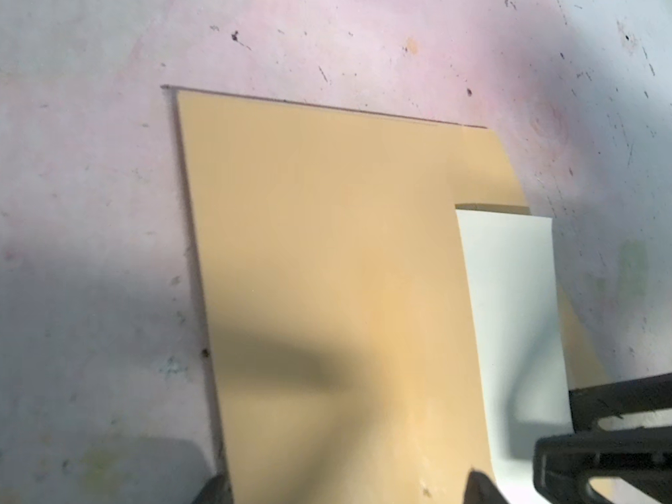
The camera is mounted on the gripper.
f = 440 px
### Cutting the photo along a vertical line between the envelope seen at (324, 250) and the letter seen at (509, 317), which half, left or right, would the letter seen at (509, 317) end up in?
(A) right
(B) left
(A)

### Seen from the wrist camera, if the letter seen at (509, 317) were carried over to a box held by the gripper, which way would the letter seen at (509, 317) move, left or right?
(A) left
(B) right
(A)

